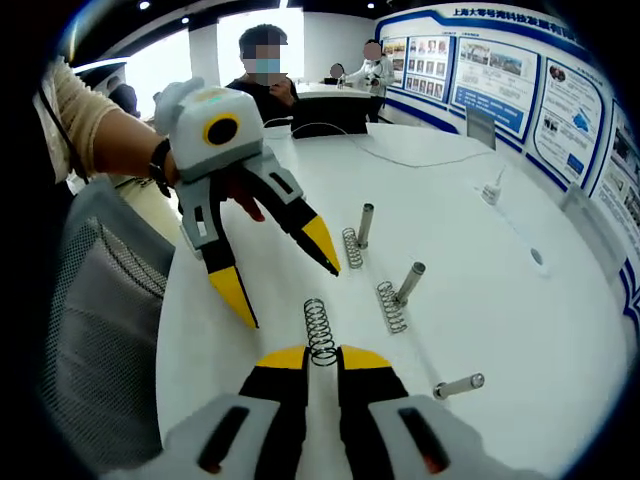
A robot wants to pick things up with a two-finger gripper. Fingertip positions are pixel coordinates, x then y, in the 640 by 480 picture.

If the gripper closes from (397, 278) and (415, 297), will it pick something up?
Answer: Yes

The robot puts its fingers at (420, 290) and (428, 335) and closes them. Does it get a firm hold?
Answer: No

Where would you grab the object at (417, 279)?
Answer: [[384, 270], [430, 304]]

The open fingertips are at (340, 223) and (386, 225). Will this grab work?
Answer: Yes

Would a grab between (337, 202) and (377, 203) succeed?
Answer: No

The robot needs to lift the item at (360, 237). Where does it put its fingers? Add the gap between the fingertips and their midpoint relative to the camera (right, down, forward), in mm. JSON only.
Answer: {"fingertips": [[357, 220], [373, 235]], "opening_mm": 30, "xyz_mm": [47, -22, 236]}

